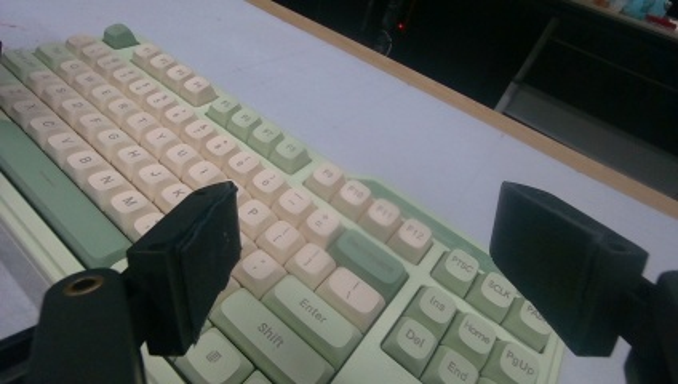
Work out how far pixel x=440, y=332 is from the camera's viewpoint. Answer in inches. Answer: 5.7 inches.
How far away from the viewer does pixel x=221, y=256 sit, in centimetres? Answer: 8.3 centimetres.
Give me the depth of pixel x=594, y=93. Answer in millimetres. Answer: 1288 millimetres.
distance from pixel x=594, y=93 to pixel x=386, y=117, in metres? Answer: 1.366 metres.
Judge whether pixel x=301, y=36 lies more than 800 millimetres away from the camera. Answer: No.
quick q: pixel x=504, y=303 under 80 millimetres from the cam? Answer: No.
